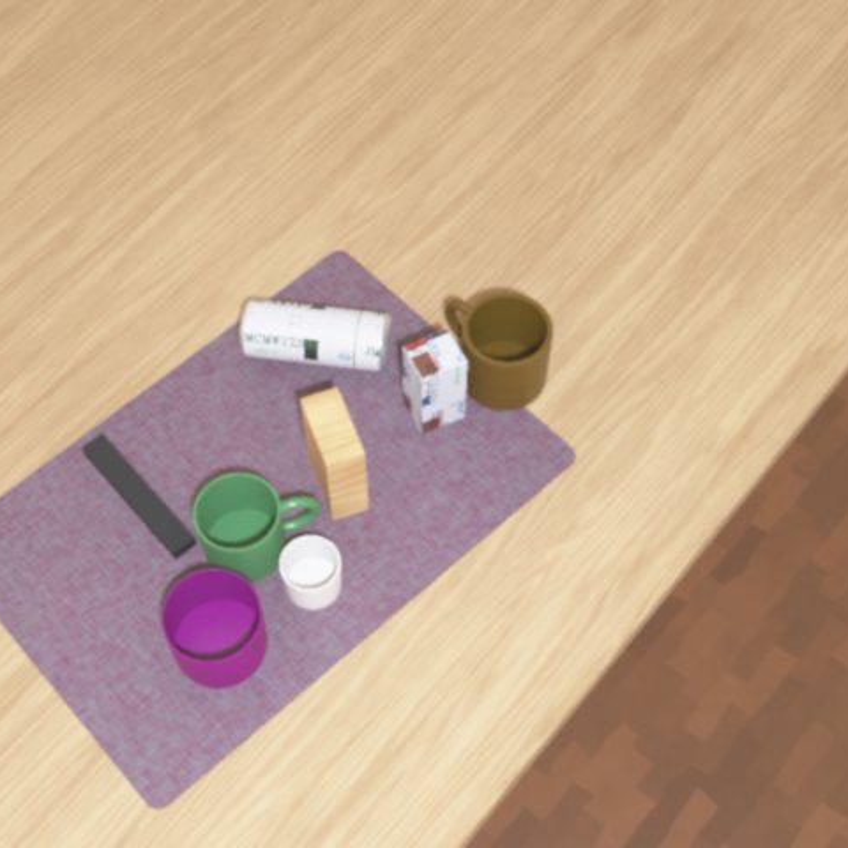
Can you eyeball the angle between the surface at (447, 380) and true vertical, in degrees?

1

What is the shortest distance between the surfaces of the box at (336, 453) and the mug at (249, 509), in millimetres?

9

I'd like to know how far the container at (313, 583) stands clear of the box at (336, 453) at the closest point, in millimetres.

36

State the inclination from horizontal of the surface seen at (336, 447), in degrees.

0

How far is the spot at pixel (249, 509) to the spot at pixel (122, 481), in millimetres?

116

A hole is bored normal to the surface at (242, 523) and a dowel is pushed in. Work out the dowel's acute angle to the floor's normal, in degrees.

0

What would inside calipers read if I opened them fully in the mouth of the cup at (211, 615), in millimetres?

78

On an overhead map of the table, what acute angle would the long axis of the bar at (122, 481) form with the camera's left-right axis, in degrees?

48

